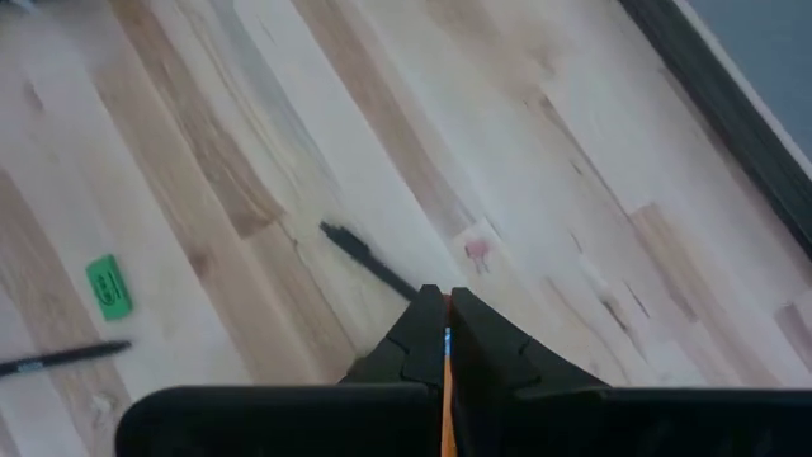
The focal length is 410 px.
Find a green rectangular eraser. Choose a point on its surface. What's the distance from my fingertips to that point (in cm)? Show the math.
Where the fingertips would meet: pixel (447, 301), depth ≈ 10.9 cm
Green rectangular eraser: pixel (105, 279), depth ≈ 31.4 cm
Ahead = object depth − fingertip depth = 31.4 − 10.9 = 20.5 cm
Right of the fingertips ≈ -24.2 cm
Down from the fingertips ≈ 1.9 cm
Distance = √(ahead² + right² + down²) = √(20.5² + (-24.2)² + 1.9²) = 31.8 cm
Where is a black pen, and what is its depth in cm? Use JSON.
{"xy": [64, 357], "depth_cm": 31.0}
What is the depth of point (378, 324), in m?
0.31
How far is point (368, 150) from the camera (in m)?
0.33
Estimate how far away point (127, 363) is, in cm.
31.2
